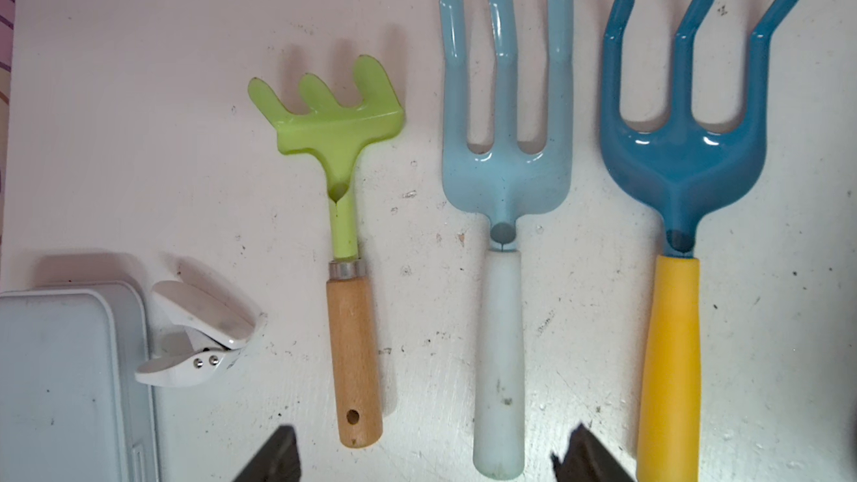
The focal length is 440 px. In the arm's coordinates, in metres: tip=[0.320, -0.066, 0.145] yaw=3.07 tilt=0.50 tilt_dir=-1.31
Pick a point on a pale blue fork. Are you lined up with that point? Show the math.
Pale blue fork: pixel (501, 363)
Going straight down, the gripper lands at: (474, 310)
Error right in the picture ~ 0.013 m
Error up in the picture ~ -0.019 m
Picture right, in the arm's axes = (cos(yaw), sin(yaw)) = (cos(3.07), sin(3.07)) = (-0.997, 0.072)
Picture up, in the arm's axes = (-sin(yaw), cos(yaw)) = (-0.072, -0.997)
Move = error right * picture right + error up * picture up = 0.013 * (-0.997, 0.072) + (-0.019) * (-0.072, -0.997) = (-0.012, 0.020) m
Goal = tip + move = (0.320, -0.066) + (-0.012, 0.020) = (0.308, -0.046) m
Distance to move = sqrt((-0.012)**2 + 0.020**2) = 0.023 m
Lined up (within 0.02 m)? 0.023 >= 0.02, so no
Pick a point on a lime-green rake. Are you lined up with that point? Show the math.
Lime-green rake: pixel (352, 350)
Going straight down, the gripper lands at: (474, 310)
Error right in the picture ~ -0.060 m
Error up in the picture ~ -0.016 m
Picture right, in the arm's axes = (cos(yaw), sin(yaw)) = (cos(3.07), sin(3.07)) = (-0.997, 0.072)
Picture up, in the arm's axes = (-sin(yaw), cos(yaw)) = (-0.072, -0.997)
Move = error right * picture right + error up * picture up = -0.060 * (-0.997, 0.072) + (-0.016) * (-0.072, -0.997) = (0.061, 0.012) m
Goal = tip + move = (0.320, -0.066) + (0.061, 0.012) = (0.381, -0.054) m
Distance to move = sqrt(0.061**2 + 0.012**2) = 0.062 m
Lined up (within 0.02 m)? 0.062 >= 0.02, so no
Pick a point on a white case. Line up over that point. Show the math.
White case: pixel (72, 430)
Going straight down, the gripper lands at: (474, 310)
Error right in the picture ~ -0.223 m
Error up in the picture ~ -0.065 m
Picture right, in the arm's axes = (cos(yaw), sin(yaw)) = (cos(3.07), sin(3.07)) = (-0.997, 0.072)
Picture up, in the arm's axes = (-sin(yaw), cos(yaw)) = (-0.072, -0.997)
Move = error right * picture right + error up * picture up = -0.223 * (-0.997, 0.072) + (-0.065) * (-0.072, -0.997) = (0.227, 0.049) m
Goal = tip + move = (0.320, -0.066) + (0.227, 0.049) = (0.547, -0.017) m
Distance to move = sqrt(0.227**2 + 0.049**2) = 0.232 m
Lined up already (within 0.02 m)? 0.232 >= 0.02, so no
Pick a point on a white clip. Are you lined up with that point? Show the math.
White clip: pixel (200, 337)
Going straight down, the gripper lands at: (474, 310)
Error right in the picture ~ -0.147 m
Error up in the picture ~ -0.015 m
Picture right, in the arm's axes = (cos(yaw), sin(yaw)) = (cos(3.07), sin(3.07)) = (-0.997, 0.072)
Picture up, in the arm's axes = (-sin(yaw), cos(yaw)) = (-0.072, -0.997)
Move = error right * picture right + error up * picture up = -0.147 * (-0.997, 0.072) + (-0.015) * (-0.072, -0.997) = (0.148, 0.004) m
Goal = tip + move = (0.320, -0.066) + (0.148, 0.004) = (0.468, -0.062) m
Distance to move = sqrt(0.148**2 + 0.004**2) = 0.148 m
Lined up (within 0.02 m)? 0.148 >= 0.02, so no
